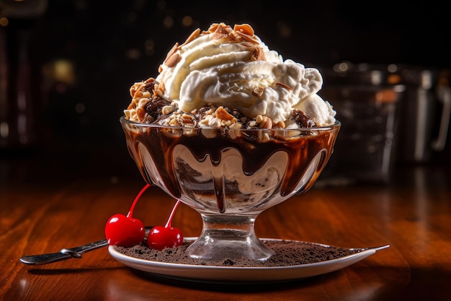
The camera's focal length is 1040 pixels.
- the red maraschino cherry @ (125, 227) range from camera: 60cm.
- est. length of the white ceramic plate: 14cm.
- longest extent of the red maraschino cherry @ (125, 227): 4cm.
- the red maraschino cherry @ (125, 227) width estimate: 2cm.
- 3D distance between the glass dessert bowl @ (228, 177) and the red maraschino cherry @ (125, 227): 8cm.
